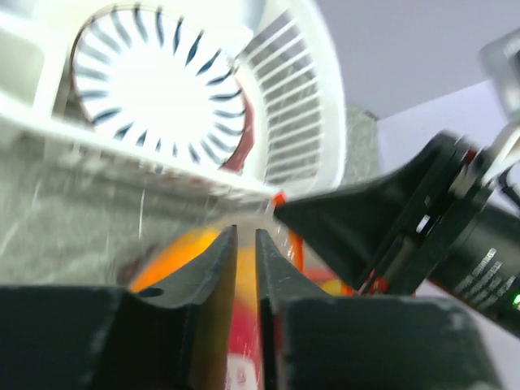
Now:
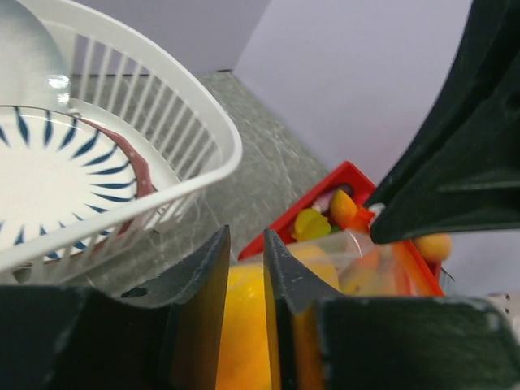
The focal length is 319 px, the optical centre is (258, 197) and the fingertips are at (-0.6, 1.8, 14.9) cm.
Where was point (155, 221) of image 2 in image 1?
[222, 193]
